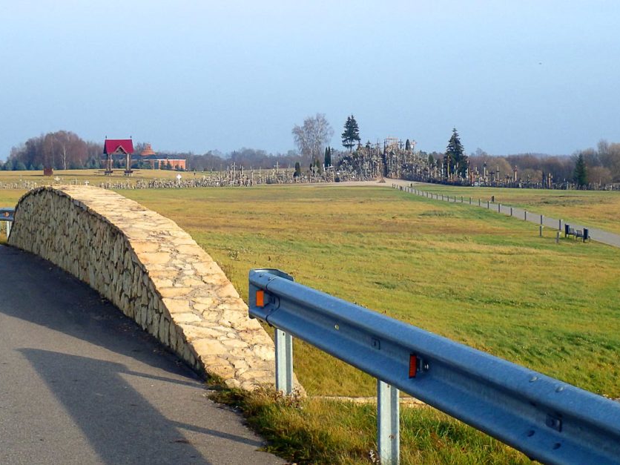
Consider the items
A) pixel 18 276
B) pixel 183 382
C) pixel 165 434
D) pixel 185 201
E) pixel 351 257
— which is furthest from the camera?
pixel 185 201

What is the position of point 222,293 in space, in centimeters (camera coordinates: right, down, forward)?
(-90, 63, 870)

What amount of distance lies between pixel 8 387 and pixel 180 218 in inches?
1572

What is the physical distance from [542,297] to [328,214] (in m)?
32.4

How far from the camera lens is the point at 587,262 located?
28.4 metres

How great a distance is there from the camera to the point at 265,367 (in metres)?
7.20

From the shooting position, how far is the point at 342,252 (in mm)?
28460

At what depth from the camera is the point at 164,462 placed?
494 cm

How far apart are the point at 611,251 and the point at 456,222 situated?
14.7 m

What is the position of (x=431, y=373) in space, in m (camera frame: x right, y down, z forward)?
(0.63, 0.73, 4.38)

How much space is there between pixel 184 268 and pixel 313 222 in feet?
118

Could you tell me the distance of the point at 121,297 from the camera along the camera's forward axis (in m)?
9.77

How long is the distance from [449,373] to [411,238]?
1248 inches

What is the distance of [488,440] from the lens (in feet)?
18.6

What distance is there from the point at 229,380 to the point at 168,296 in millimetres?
1755

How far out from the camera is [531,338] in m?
15.6

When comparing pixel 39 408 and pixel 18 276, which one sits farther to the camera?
pixel 18 276

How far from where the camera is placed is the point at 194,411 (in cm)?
606

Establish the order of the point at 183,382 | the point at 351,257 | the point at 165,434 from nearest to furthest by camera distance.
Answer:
the point at 165,434 → the point at 183,382 → the point at 351,257

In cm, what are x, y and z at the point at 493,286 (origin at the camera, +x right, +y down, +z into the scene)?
(476, 140, 2199)

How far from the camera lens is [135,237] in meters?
9.60

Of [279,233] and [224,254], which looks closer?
[224,254]
